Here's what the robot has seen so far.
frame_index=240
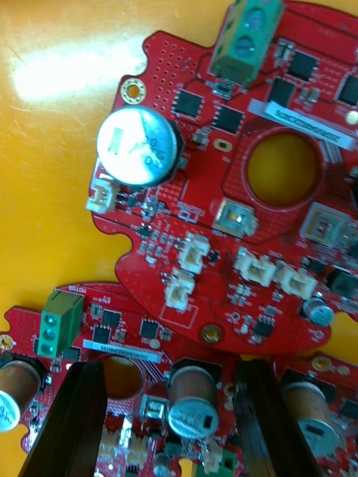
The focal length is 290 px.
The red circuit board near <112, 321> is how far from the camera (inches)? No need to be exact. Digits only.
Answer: 4
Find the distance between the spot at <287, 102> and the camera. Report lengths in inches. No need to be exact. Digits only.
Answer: 3
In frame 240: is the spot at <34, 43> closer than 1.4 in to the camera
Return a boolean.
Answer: false
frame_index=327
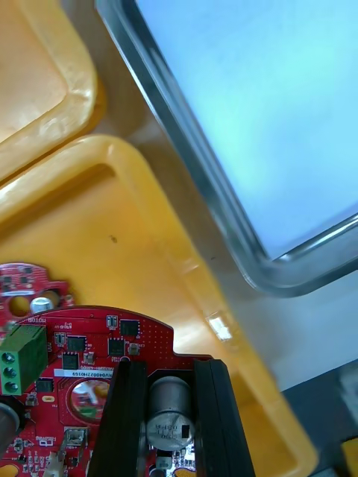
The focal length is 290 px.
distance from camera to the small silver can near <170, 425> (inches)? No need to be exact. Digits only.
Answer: 3
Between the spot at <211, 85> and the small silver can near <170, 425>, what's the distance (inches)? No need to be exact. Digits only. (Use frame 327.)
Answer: 8
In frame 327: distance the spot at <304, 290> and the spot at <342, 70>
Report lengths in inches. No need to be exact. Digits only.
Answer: 6
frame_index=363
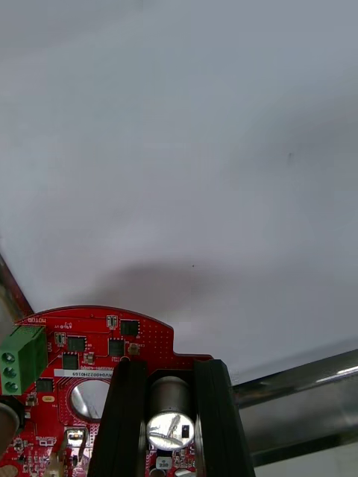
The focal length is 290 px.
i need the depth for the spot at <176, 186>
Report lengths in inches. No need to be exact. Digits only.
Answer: 5
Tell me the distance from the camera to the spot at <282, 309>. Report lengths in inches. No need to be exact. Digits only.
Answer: 6
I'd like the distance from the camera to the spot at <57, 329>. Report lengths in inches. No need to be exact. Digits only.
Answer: 4
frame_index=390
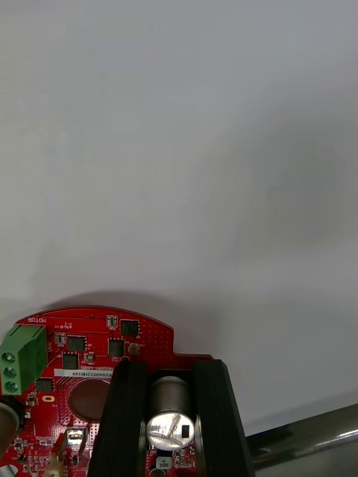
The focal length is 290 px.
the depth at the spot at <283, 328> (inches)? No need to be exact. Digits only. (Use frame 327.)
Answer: 10
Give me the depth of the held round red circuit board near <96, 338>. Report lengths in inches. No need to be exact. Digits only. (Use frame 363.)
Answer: 4
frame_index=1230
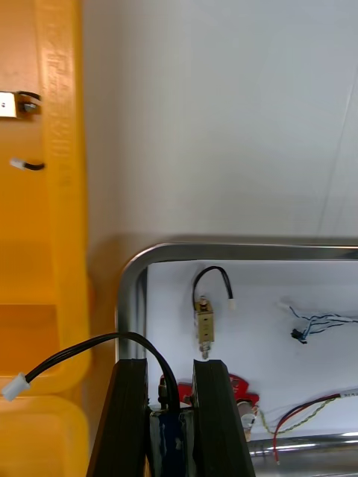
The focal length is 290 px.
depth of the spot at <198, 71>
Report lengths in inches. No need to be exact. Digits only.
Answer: 7
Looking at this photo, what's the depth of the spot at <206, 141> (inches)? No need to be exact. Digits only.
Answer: 8
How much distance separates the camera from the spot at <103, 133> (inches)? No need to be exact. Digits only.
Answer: 8
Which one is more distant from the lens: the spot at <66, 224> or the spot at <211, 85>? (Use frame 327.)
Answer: spot at <66, 224>
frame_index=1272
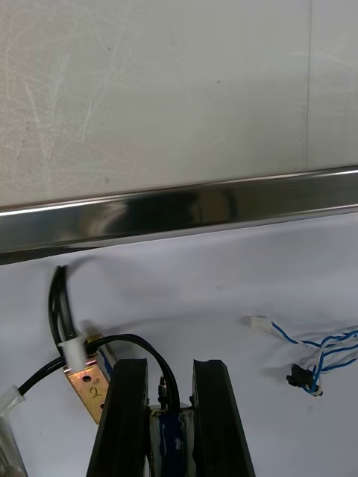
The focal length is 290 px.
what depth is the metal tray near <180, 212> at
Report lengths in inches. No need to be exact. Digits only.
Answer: 3
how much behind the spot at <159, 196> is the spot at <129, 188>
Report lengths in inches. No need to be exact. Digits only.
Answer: 1
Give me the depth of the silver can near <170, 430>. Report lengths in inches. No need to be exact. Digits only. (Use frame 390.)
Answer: 3
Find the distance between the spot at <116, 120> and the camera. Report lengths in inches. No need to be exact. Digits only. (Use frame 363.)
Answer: 5
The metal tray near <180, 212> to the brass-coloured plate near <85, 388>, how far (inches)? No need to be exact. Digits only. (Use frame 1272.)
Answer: 3
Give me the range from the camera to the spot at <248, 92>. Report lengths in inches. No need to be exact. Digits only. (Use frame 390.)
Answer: 4
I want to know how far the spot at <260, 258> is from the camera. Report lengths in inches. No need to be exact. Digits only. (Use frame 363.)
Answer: 6
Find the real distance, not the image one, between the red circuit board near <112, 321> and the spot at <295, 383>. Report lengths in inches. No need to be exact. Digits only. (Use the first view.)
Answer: 3
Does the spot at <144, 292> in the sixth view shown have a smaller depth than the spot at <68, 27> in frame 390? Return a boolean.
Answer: false
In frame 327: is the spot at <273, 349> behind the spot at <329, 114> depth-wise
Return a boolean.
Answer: true
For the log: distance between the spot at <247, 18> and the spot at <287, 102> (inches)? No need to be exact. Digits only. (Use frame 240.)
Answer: 1
